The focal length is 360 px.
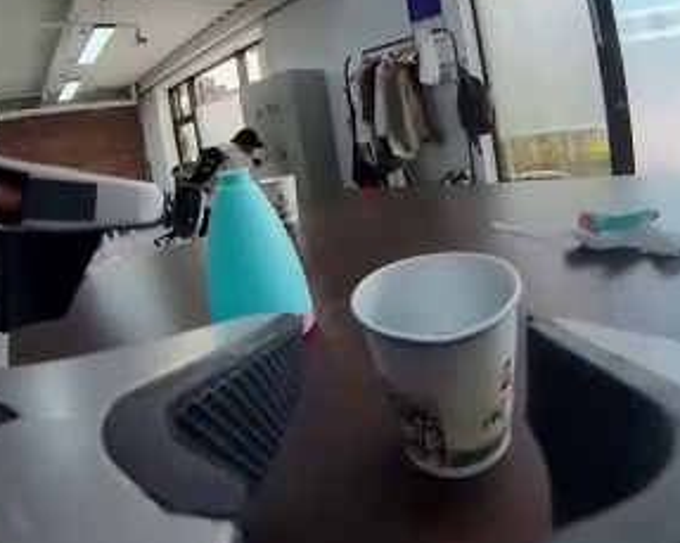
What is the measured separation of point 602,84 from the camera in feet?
5.803

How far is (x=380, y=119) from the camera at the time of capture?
2329 mm

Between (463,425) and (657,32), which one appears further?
(657,32)

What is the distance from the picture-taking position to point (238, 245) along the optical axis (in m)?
0.274

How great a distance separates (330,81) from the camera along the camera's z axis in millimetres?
3075

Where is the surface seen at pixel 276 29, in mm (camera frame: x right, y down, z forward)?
(-806, -2555, 3314)

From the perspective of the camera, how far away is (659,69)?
1.500 m

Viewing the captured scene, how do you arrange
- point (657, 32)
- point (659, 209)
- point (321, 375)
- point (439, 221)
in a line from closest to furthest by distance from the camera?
point (321, 375)
point (659, 209)
point (439, 221)
point (657, 32)

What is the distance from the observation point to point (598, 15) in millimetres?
1555

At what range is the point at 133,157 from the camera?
20.826ft

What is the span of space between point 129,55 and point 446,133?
5.023 metres

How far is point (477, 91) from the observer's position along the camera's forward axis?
189.6 centimetres

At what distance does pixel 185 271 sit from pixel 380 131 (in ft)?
7.022

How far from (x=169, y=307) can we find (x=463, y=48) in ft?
8.275

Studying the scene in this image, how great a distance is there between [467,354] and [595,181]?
1.922ft

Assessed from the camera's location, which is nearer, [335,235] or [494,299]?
[494,299]

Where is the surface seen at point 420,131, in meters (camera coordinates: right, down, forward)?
(0.554, -0.959, 2.311)

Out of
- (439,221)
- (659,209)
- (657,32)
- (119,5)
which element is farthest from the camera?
(119,5)

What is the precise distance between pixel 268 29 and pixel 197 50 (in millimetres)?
1634

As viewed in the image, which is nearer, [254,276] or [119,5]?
[254,276]

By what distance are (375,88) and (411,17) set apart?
2.407 ft

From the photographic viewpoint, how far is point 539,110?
220.4 centimetres

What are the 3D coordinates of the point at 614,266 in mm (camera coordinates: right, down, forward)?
(252, 12, 282)
